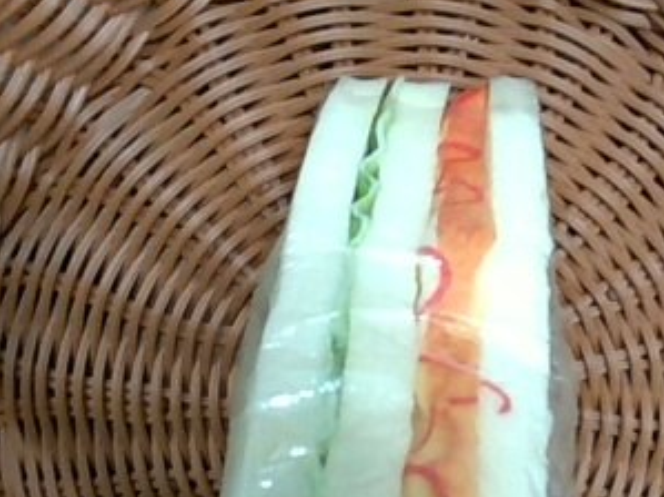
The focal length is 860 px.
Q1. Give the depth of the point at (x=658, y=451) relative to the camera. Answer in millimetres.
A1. 216 mm

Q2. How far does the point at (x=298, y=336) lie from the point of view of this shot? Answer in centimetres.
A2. 14.8 cm

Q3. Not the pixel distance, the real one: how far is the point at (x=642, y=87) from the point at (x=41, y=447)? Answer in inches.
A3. 7.0 in

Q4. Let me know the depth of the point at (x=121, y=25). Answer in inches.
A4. 8.4 in

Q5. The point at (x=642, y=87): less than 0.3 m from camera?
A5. yes

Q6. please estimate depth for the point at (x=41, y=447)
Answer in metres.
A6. 0.222 m

